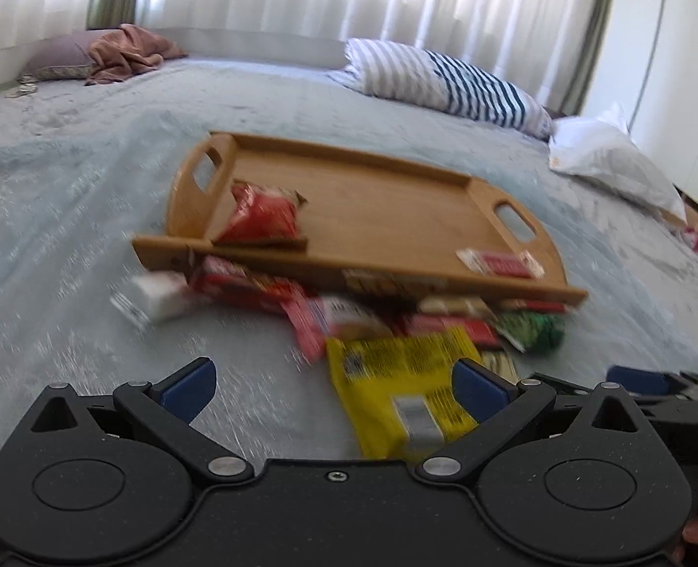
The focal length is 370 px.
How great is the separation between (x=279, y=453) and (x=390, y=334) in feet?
0.301

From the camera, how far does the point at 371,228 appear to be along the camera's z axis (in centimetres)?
32.2

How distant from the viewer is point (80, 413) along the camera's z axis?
0.065m

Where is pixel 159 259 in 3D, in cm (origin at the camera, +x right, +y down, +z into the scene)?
(-12.3, -1.5, 21.6)

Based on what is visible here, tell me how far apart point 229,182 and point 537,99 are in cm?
188.5

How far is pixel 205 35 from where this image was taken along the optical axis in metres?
1.270

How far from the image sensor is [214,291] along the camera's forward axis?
0.652 feet

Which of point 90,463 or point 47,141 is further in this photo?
point 47,141

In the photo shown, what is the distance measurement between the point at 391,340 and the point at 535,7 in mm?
1980

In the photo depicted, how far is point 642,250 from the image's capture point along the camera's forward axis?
0.551 meters

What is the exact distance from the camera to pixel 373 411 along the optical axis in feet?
0.517

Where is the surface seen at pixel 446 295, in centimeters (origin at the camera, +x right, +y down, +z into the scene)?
(7.0, 0.8, 25.7)

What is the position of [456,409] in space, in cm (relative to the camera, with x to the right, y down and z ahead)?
(5.4, 6.3, 17.0)

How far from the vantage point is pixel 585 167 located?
860 millimetres

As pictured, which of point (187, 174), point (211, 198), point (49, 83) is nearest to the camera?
point (187, 174)

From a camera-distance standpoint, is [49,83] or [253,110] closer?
[253,110]

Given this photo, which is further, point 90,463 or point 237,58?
point 237,58

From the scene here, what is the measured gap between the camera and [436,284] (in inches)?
9.96

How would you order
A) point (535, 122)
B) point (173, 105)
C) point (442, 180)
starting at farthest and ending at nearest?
point (535, 122), point (173, 105), point (442, 180)

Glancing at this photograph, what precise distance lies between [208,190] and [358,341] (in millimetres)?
204

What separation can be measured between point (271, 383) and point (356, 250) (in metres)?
0.140

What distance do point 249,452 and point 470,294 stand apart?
189mm

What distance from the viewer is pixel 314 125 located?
57.8 centimetres
